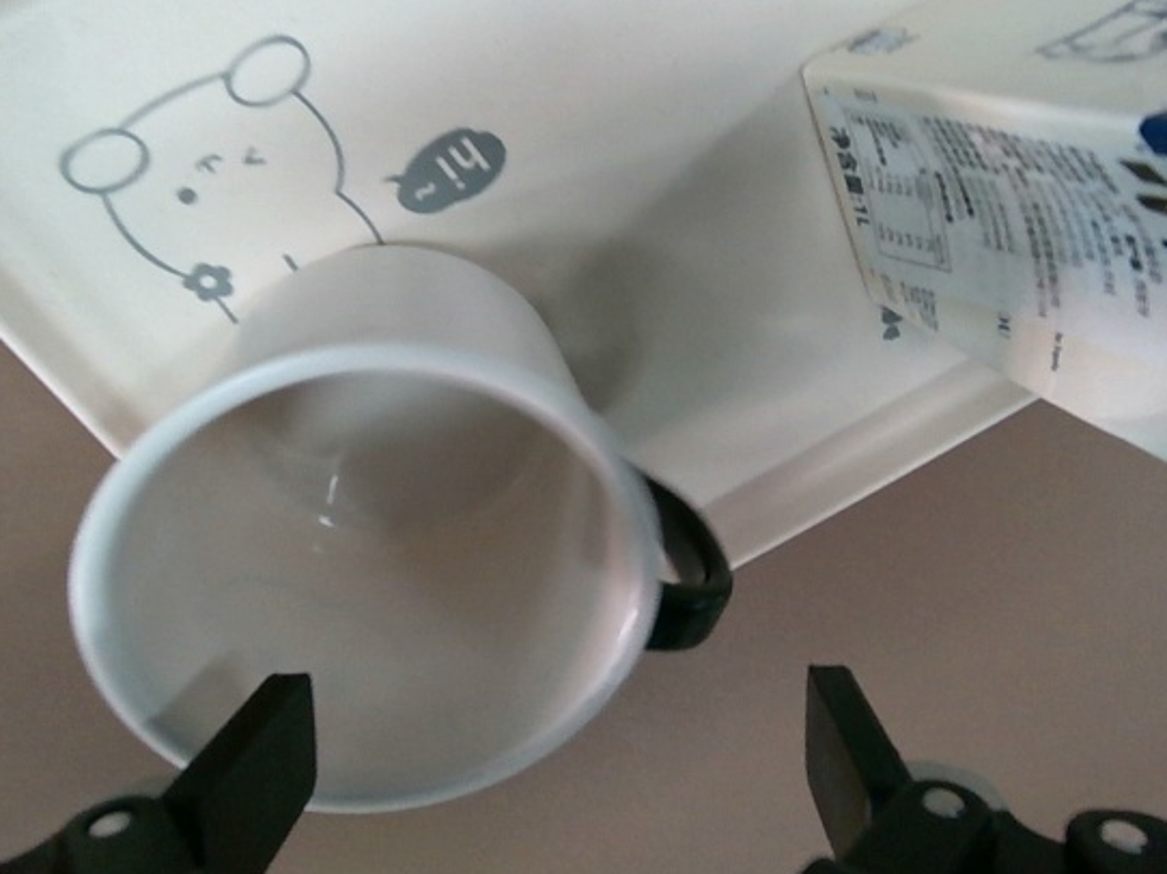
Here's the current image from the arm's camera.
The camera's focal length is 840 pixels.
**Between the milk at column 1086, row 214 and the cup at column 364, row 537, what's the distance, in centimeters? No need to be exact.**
I'd say 18 cm.

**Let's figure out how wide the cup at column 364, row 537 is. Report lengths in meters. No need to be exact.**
I'd say 0.10 m.

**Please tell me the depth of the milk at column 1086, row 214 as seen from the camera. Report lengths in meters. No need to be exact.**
About 0.14 m from the camera.

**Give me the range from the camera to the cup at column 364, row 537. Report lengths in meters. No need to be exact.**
About 0.22 m from the camera.

